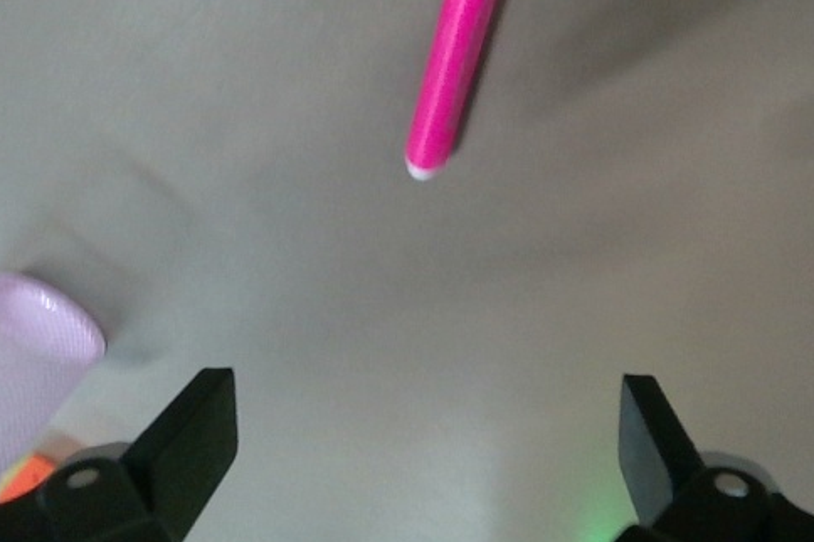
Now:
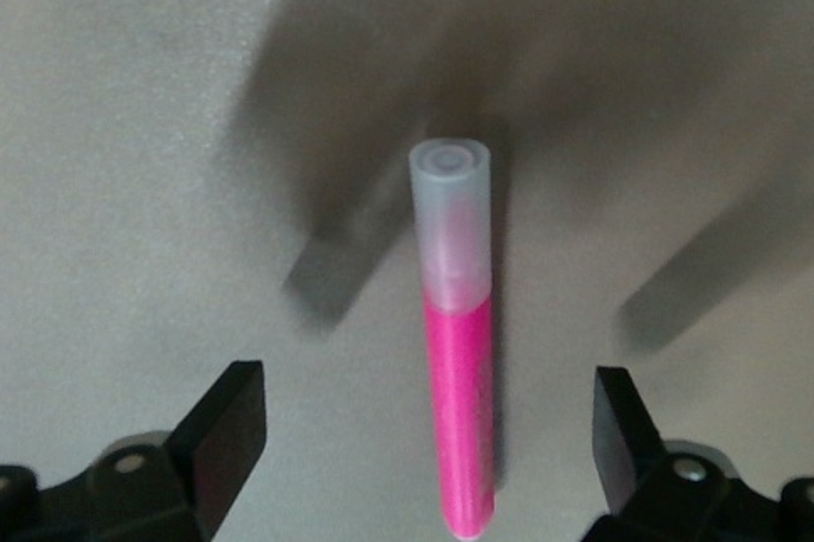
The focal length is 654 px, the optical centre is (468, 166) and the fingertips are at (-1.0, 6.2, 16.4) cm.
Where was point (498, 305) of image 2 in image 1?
out of view
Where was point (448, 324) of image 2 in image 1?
out of view
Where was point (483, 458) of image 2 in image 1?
[459, 93]
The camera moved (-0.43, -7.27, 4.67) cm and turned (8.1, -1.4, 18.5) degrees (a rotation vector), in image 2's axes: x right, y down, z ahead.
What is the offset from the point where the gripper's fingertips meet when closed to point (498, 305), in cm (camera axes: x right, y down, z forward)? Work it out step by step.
Same point in image 1: out of view, so can't triangulate
Estimated depth: about 15.9 cm
Right of the camera = (x - centre x) * depth / focal length = (498 - 468) * 15.9 / 654 = 0.7 cm
Down from the camera = (y - centre y) * depth / focal length = (305 - 166) * 15.9 / 654 = 3.4 cm
Offset = (right, down, depth) - fingertips = (0.7, 3.4, 15.9) - (-1.0, 6.2, 16.4) = (1.7, -2.8, -0.5) cm
Between the fingers? no
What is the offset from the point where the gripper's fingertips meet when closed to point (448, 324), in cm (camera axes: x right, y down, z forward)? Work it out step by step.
Same point in image 1: out of view, so can't triangulate
Estimated depth: about 14.6 cm
Right of the camera = (x - centre x) * depth / focal length = (448 - 468) * 14.6 / 654 = -0.4 cm
Down from the camera = (y - centre y) * depth / focal length = (324 - 166) * 14.6 / 654 = 3.5 cm
Offset = (right, down, depth) - fingertips = (-0.4, 3.5, 14.6) - (-1.0, 6.2, 16.4) = (0.6, -2.7, -1.8) cm
Between the fingers? no
